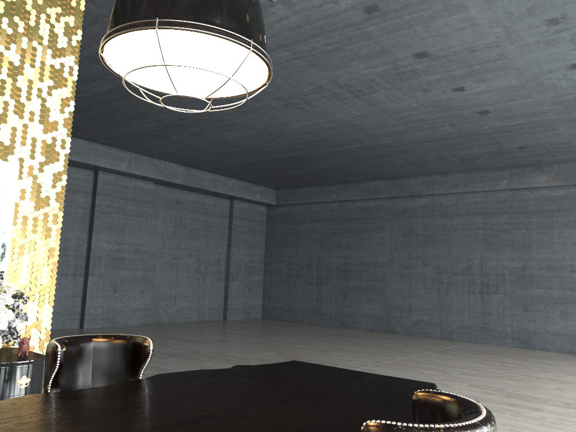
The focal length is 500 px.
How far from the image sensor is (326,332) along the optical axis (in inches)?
531

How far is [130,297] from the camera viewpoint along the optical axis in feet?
42.1

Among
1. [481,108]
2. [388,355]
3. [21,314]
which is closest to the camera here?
[21,314]

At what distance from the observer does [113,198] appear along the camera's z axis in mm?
12580

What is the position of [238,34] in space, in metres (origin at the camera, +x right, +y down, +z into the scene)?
(-0.16, -0.58, 1.64)

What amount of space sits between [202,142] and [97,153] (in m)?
2.63

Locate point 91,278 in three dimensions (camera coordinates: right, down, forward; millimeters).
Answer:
(-4721, 1618, 12013)

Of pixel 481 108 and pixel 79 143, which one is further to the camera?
pixel 79 143

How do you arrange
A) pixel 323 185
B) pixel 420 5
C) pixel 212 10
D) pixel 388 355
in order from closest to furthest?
pixel 212 10 < pixel 420 5 < pixel 388 355 < pixel 323 185

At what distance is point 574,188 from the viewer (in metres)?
11.6

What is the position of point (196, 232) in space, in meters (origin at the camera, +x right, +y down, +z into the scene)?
(-2.75, 0.63, 14.90)

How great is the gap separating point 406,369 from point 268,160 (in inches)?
250

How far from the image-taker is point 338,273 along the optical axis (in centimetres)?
1515

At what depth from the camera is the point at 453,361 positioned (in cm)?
927

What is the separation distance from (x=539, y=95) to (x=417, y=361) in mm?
4976

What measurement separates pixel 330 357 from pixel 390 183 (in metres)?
6.55

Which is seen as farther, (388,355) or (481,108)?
(388,355)

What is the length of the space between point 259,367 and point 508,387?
574cm

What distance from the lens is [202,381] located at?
93.2 inches

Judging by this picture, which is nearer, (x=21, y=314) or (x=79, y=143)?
(x=21, y=314)

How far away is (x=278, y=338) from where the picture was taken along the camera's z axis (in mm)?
11655

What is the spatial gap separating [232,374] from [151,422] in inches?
35.5

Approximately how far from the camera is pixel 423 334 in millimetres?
13293
